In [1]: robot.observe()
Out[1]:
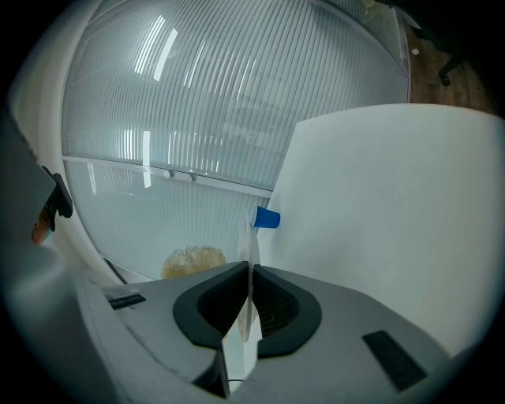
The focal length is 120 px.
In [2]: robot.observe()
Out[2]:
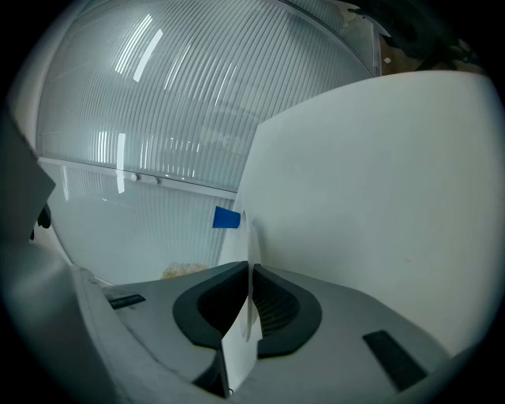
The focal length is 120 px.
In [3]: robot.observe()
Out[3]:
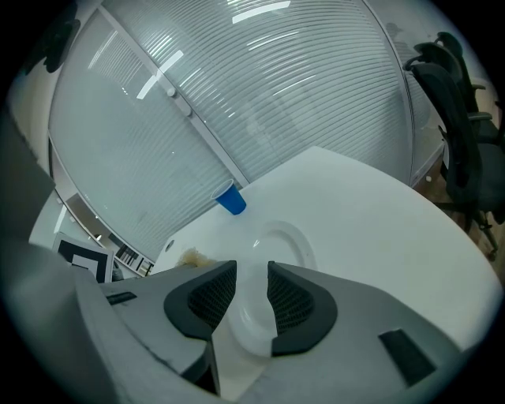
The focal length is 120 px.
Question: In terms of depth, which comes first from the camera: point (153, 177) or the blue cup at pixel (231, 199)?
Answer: the blue cup at pixel (231, 199)

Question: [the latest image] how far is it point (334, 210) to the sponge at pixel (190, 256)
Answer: approximately 24.4cm

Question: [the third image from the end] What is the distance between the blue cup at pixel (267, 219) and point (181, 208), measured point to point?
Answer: approximately 42.4cm

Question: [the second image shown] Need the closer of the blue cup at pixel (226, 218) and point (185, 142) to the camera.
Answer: the blue cup at pixel (226, 218)

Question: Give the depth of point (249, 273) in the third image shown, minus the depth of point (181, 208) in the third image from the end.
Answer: -34.5cm

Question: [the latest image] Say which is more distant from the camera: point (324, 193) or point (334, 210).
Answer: point (324, 193)

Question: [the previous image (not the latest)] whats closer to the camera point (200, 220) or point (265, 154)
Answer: point (265, 154)

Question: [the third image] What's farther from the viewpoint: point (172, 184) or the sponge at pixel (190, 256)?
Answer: point (172, 184)

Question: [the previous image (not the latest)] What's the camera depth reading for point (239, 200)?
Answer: approximately 39.5cm

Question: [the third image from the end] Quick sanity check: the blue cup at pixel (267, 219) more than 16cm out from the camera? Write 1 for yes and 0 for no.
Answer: 1

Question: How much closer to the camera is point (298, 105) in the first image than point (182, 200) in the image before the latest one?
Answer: 10.8cm

